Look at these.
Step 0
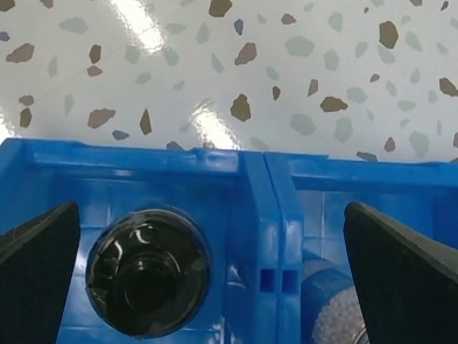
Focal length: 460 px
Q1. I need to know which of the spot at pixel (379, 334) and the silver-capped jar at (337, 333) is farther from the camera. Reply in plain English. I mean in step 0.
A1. The silver-capped jar at (337, 333) is the farther one.

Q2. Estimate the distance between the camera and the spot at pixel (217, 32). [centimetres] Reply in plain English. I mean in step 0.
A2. It's roughly 33.4 cm from the lens.

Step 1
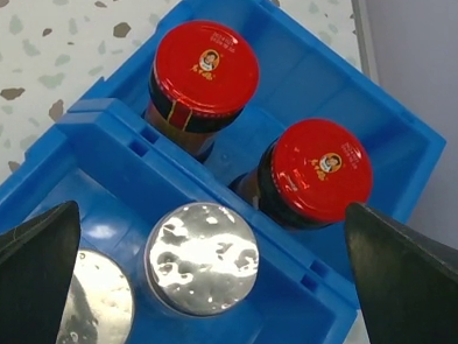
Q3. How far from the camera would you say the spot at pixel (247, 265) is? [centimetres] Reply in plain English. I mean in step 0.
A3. Maybe 24.0 cm.

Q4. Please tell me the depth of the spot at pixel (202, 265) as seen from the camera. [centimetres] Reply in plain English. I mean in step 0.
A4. It's 21.4 cm away.

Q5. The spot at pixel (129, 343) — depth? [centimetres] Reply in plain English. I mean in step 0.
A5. 31.5 cm or so.

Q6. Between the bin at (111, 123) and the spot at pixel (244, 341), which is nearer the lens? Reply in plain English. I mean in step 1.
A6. Looks like the bin at (111, 123).

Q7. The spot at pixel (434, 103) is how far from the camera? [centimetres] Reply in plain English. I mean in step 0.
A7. Its depth is about 35.0 cm.

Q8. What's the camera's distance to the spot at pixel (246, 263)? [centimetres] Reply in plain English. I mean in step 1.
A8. It's about 23.5 cm away.

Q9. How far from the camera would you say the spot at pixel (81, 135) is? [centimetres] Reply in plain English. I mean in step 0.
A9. I'd say 31.9 cm.

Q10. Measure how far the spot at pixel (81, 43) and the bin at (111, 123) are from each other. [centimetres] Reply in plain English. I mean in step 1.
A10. I get 16.9 cm.

